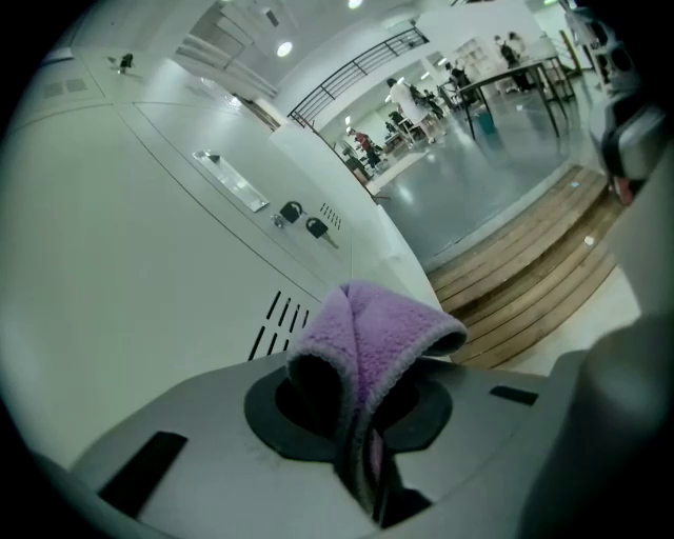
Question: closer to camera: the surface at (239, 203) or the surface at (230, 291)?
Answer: It looks like the surface at (230, 291) is nearer.

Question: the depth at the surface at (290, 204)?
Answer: 0.170 m, roughly.

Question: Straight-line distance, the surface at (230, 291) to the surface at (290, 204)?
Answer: 0.116 m

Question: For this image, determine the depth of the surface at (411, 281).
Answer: About 0.591 m from the camera.

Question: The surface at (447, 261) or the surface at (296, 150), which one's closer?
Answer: Should be the surface at (296, 150).

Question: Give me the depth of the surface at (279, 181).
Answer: That's 0.239 m.

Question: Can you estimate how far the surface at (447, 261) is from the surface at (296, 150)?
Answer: Looks like 1.117 m.

